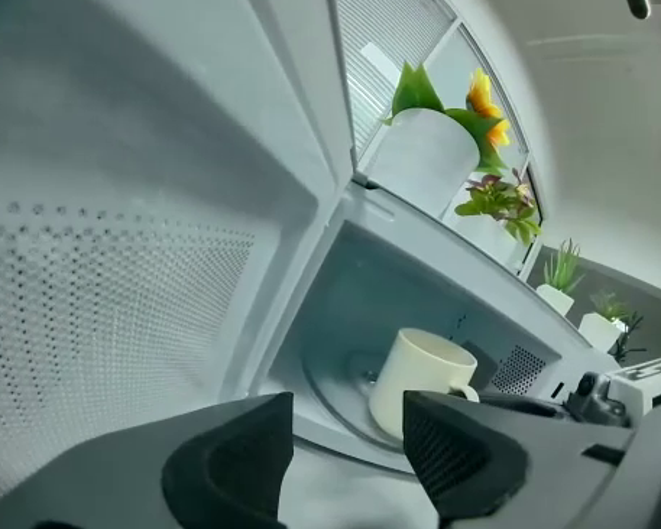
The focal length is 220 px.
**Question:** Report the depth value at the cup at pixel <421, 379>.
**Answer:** 135 mm

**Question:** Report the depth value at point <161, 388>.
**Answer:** 68 mm

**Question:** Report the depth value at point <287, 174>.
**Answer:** 68 mm

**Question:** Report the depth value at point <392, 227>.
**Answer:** 159 mm

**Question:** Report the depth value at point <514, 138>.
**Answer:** 1136 mm

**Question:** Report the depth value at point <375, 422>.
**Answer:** 193 mm

